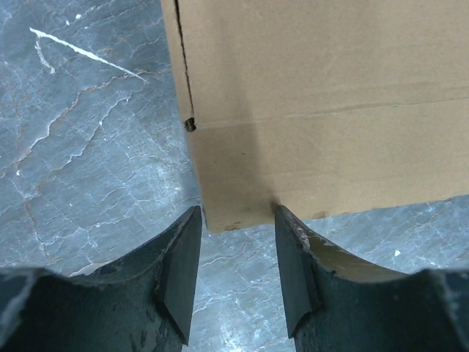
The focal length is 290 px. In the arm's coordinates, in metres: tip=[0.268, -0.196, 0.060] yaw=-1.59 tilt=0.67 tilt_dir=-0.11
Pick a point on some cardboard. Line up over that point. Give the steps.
Cardboard: pixel (327, 106)
Where the gripper would land: (234, 212)
Offset right in the picture ≈ 0.045 m
Offset up in the picture ≈ 0.053 m
Picture right, in the arm's axes = (cos(yaw), sin(yaw)) = (cos(-1.59), sin(-1.59)) = (-0.019, -1.000)
Picture up, in the arm's axes = (-sin(yaw), cos(yaw)) = (1.000, -0.019)
Move = offset right * picture right + offset up * picture up = 0.045 * (-0.019, -1.000) + 0.053 * (1.000, -0.019) = (0.052, -0.046) m
Goal = tip + move = (0.268, -0.196) + (0.052, -0.046) = (0.320, -0.242) m
Distance to move = sqrt(0.052^2 + (-0.046)^2) = 0.069 m
Lined up already (within 0.02 m)? 0.069 >= 0.02, so no
